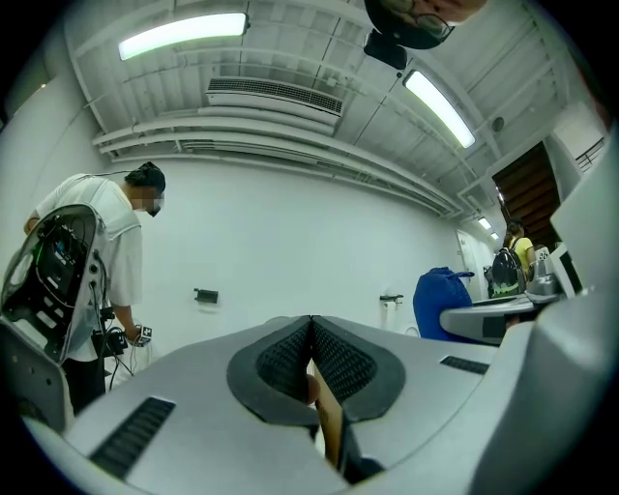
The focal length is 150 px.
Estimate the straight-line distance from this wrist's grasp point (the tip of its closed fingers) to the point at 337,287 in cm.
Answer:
139.0

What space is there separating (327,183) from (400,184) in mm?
1160

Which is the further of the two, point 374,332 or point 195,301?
point 195,301

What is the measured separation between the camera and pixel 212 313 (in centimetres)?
103.0

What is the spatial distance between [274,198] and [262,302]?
110.3 centimetres

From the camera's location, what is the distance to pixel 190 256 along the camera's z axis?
44.33 inches

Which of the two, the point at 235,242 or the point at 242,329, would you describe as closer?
the point at 242,329

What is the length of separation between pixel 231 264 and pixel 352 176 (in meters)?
1.933

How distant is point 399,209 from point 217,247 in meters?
2.691

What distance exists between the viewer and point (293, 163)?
174.3 cm

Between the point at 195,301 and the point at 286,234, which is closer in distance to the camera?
the point at 195,301

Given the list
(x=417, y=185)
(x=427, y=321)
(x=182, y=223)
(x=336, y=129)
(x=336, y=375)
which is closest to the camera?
(x=336, y=375)

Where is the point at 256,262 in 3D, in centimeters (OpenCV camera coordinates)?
(-48.2, 15.5, 129.0)

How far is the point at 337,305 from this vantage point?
1357mm

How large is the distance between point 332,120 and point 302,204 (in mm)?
1013

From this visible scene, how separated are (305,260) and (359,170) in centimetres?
154.6

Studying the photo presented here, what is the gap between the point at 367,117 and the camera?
142.5cm

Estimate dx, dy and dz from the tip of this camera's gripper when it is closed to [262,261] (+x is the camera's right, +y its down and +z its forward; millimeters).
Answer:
(-439, 94, 1198)

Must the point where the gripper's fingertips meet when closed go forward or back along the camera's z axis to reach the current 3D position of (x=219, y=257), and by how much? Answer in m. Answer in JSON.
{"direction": "forward", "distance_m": 1.095}

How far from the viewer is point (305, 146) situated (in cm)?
146.4

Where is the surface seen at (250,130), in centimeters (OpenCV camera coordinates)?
(-64.2, -128.2, 129.3)

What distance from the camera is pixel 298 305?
1257mm

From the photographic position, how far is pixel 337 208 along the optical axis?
5.883 feet

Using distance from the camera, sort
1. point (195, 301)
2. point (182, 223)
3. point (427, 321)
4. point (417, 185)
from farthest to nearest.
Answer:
point (417, 185) > point (182, 223) > point (195, 301) > point (427, 321)

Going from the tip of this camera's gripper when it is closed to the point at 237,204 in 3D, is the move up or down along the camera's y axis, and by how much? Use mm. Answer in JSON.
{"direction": "up", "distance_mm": 496}

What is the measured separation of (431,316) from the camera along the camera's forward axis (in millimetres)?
132

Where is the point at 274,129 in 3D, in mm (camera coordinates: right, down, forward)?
(-358, -1201, 1236)
